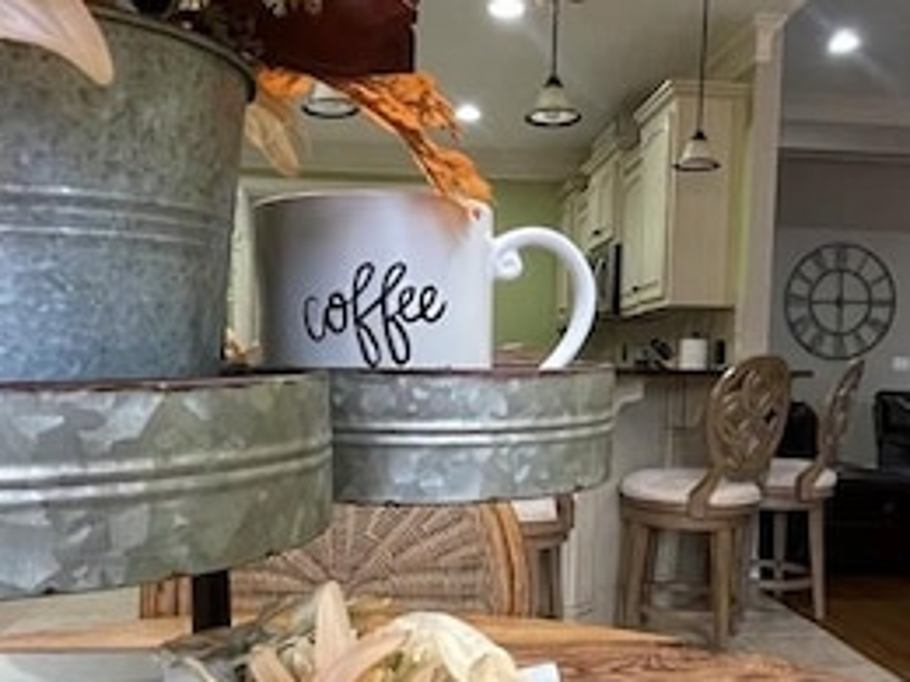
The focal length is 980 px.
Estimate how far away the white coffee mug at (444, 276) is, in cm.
45.4
